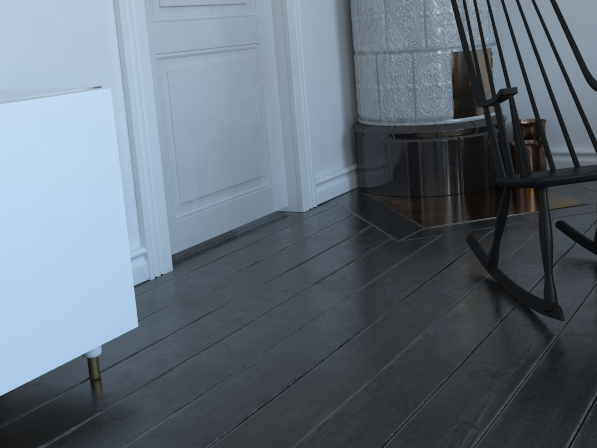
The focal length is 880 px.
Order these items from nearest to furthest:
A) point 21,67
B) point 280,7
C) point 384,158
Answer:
1. point 21,67
2. point 280,7
3. point 384,158

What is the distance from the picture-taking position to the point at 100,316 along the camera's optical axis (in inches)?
85.9

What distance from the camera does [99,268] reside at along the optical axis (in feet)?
7.11

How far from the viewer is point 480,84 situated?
9.15 ft

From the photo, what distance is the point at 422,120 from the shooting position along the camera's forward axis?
13.2ft

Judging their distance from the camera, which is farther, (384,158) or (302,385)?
(384,158)

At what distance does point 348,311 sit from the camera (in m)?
2.63

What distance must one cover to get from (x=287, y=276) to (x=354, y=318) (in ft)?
1.71

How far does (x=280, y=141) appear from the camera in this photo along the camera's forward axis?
3.95 m

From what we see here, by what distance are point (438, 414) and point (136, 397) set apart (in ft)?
2.40

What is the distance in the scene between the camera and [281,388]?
84.0 inches

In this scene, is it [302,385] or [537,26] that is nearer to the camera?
[302,385]

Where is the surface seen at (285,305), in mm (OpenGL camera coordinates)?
(-38, -249, -2736)

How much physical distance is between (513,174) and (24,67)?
1.48m

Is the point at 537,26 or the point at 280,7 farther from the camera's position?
the point at 537,26

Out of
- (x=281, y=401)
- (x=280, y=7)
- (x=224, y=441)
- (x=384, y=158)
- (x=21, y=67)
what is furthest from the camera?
(x=384, y=158)

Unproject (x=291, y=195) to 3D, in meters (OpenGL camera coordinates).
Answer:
(-0.03, 0.13, -4.01)

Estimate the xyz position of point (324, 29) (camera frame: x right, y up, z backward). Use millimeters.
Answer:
(123, 923, -4130)

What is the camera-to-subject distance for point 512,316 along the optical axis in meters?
2.46

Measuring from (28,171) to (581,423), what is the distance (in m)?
1.30

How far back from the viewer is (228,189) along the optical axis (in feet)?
12.0

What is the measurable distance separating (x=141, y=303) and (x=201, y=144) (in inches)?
32.3

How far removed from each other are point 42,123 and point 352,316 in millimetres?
1061
